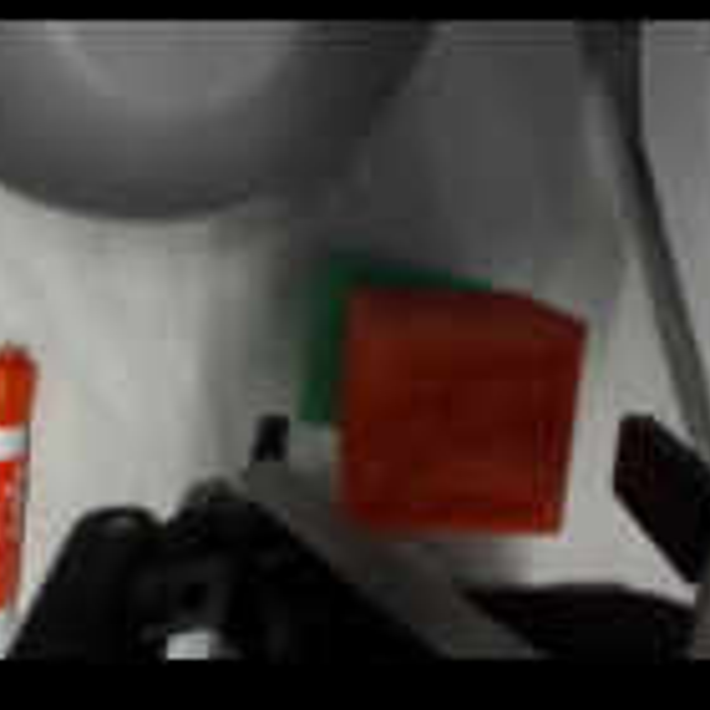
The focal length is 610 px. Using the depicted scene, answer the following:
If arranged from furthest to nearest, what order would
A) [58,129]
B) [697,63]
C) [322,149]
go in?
[697,63]
[58,129]
[322,149]

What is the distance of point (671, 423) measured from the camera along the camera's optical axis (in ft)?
0.861

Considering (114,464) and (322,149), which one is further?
(114,464)

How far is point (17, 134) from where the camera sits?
193 mm

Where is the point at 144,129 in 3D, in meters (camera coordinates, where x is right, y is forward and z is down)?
(-0.078, 0.222, -0.083)

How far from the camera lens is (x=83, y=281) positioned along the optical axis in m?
0.237

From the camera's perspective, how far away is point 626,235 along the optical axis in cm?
24.6

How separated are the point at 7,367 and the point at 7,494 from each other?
5.2cm

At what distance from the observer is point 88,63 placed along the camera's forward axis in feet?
0.720

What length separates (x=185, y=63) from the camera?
0.222 metres

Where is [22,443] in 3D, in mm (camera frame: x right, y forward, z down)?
(-134, 243, 36)

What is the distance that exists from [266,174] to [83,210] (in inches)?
2.18

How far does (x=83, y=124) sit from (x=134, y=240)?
0.045 meters

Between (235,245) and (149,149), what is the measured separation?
0.153 ft

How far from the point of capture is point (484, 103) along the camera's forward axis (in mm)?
233

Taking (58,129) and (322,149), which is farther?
(58,129)

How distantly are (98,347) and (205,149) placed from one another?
90 mm

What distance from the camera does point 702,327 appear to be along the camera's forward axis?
0.833 ft

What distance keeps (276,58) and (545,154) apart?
0.108 m

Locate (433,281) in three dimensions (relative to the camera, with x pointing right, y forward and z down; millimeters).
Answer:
(26, 203, -24)

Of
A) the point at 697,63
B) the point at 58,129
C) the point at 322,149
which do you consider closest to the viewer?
the point at 322,149

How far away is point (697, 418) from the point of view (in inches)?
9.99

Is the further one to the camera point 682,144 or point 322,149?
point 682,144
